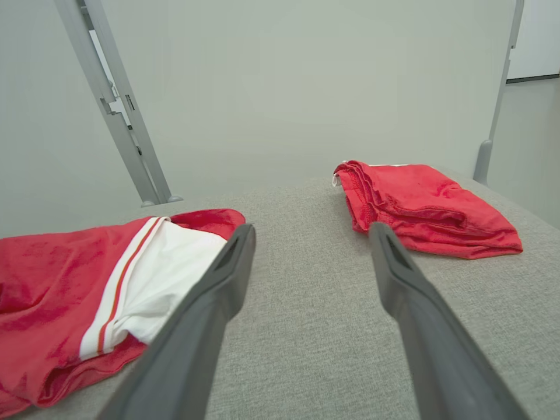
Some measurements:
**Question:** Is the spot at (388, 191) or is the spot at (240, 207) the farther one from the camera?
A: the spot at (388, 191)
B: the spot at (240, 207)
**Answer:** B

**Question:** What's nearer the camera in this picture, the spot at (539, 329) or the spot at (259, 266)?
A: the spot at (259, 266)
B: the spot at (539, 329)
**Answer:** B

**Question:** Find the distance between the spot at (23, 216) and the camera.
A: 759 mm
B: 538 mm
**Answer:** A

